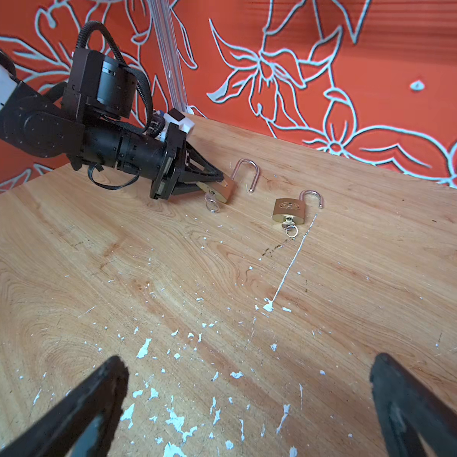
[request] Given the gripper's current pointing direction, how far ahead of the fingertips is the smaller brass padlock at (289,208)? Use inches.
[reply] 12.0 in
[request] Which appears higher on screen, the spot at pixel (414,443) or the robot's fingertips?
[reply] the robot's fingertips
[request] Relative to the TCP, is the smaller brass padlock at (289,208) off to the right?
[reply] yes
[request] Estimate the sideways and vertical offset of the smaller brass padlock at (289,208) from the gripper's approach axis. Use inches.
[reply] 2.7 in to the right; 3.0 in down
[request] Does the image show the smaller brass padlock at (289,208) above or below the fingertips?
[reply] above
